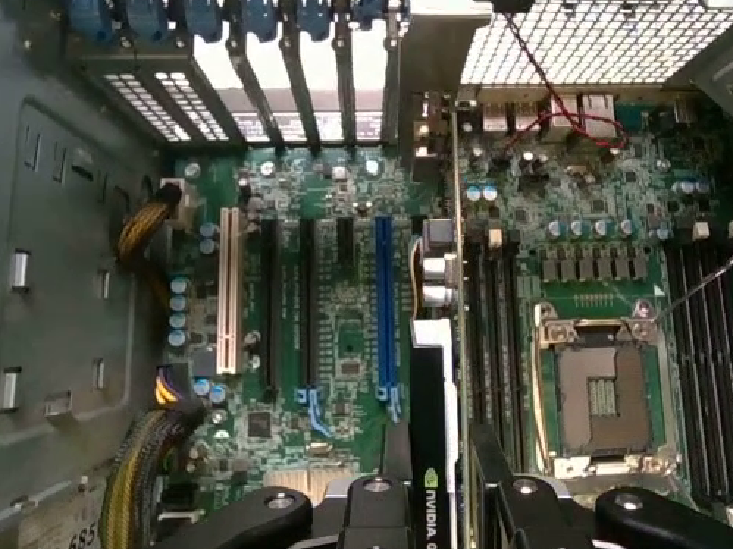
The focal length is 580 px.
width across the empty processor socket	4.8 centimetres
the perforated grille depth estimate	26.2 centimetres
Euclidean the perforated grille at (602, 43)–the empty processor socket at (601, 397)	18.3 centimetres
